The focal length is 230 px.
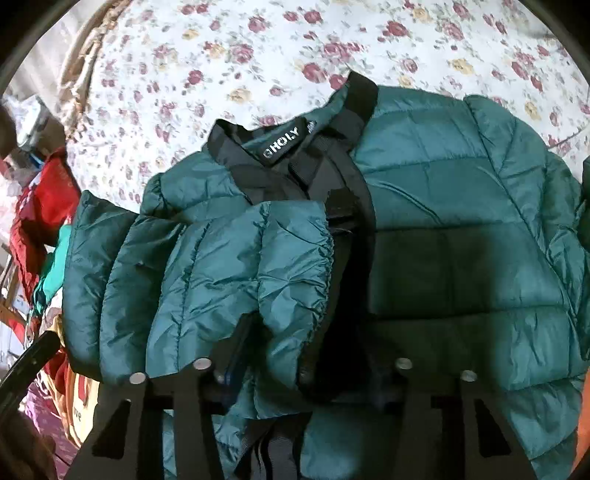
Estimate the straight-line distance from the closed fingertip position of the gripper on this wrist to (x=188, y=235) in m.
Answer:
0.10

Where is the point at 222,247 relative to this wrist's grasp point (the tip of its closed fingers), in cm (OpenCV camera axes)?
(-4.6, -4.5, 0.2)

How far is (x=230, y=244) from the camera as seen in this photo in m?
0.13

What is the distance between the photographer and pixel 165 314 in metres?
0.13

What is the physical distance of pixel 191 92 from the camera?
21.9 cm

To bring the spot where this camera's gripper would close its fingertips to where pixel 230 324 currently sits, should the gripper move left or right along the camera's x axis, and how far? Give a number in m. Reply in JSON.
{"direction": "left", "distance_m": 0.036}

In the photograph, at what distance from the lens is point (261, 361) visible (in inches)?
3.94

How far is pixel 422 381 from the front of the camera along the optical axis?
6.3cm

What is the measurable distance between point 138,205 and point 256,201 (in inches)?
12.69

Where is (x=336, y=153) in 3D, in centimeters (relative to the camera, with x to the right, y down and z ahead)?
(2.9, -8.0, 15.4)

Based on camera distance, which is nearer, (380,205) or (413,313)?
(413,313)

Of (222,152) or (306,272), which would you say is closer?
(306,272)

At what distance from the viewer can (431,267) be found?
0.11 m

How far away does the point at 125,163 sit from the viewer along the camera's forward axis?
329mm

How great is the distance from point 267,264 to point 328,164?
0.295 ft

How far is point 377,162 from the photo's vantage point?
146mm

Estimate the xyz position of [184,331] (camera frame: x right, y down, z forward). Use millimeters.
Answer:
(-66, 41, 117)

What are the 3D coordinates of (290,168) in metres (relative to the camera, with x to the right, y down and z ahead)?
(-0.005, -0.072, 0.166)

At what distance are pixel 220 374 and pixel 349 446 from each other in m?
0.07

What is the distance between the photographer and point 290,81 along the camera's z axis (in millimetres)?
187

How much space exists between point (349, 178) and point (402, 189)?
38mm

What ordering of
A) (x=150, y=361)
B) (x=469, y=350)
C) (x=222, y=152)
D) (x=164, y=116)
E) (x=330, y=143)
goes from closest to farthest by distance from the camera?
(x=469, y=350), (x=150, y=361), (x=330, y=143), (x=222, y=152), (x=164, y=116)

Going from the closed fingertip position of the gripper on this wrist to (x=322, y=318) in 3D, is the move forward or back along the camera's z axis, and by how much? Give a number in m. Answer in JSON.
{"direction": "back", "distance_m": 0.033}

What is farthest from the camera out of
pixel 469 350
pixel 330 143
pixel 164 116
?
pixel 164 116

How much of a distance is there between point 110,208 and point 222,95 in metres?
0.19

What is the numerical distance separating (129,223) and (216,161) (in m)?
0.10

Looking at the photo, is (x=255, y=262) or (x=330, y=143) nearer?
(x=255, y=262)
